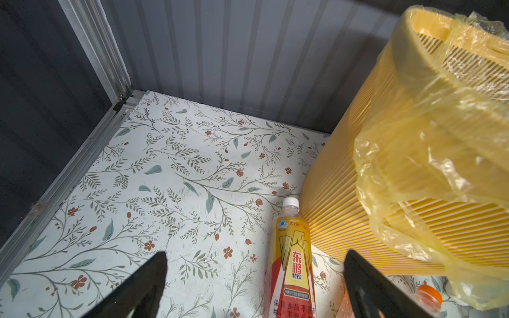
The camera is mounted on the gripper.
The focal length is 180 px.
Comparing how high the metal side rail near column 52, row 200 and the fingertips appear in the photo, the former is higher.
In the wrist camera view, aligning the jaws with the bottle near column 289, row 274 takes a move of 0.051 metres right and 0.162 metres down.
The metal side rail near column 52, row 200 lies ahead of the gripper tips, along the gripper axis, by 0.206 metres.
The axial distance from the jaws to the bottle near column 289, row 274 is 0.096 metres.
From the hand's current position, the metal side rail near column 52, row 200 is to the left.
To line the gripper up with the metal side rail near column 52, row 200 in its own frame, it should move 0.373 metres left and 0.124 metres down.
